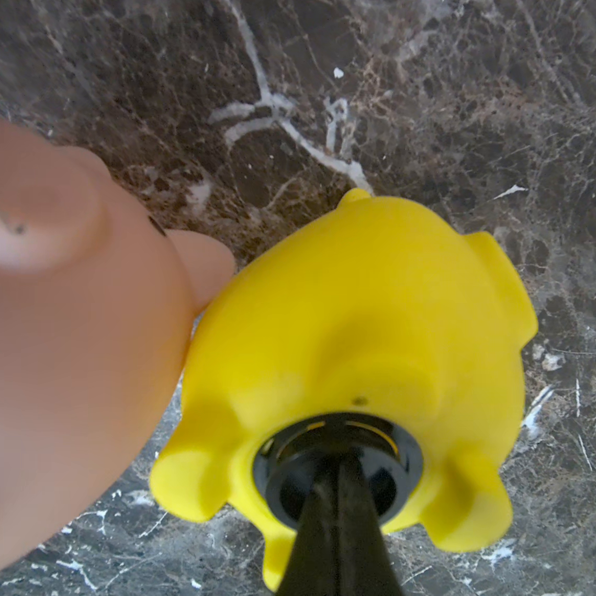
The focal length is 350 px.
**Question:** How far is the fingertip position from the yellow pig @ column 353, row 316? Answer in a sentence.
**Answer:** From the end effector fingertips to the yellow pig @ column 353, row 316 it is 4.5 centimetres.

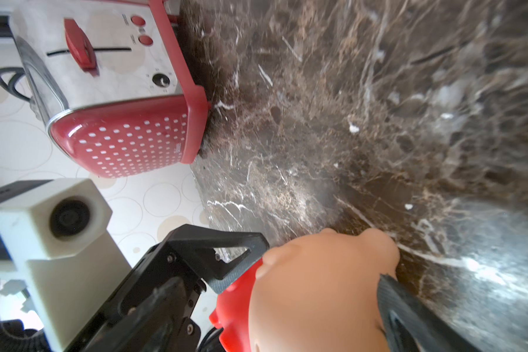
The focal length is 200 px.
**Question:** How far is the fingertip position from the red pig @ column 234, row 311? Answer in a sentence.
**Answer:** From the end effector fingertips to the red pig @ column 234, row 311 it is 17.1 centimetres.

